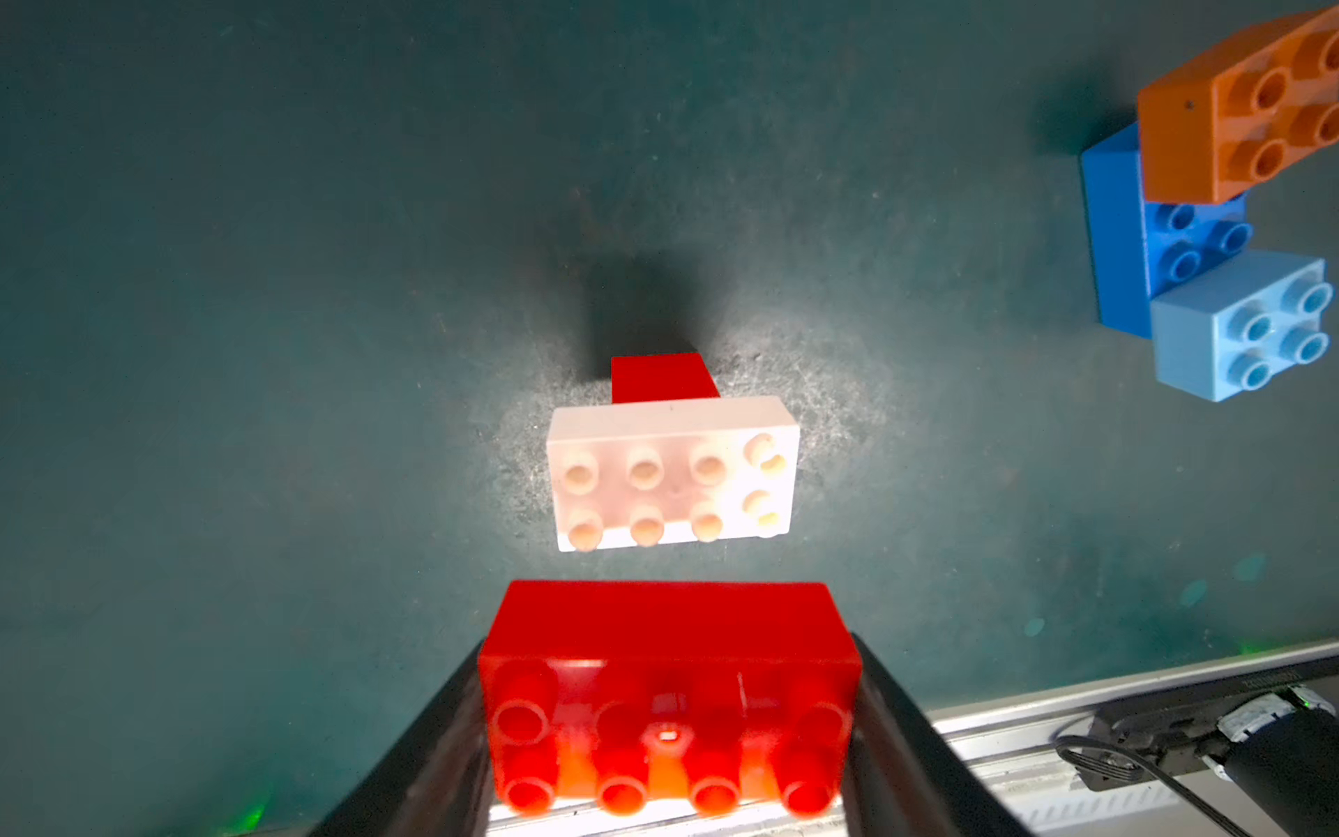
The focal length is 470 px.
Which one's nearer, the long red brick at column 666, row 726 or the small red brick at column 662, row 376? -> long red brick
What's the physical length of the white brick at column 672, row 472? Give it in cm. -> 5.9
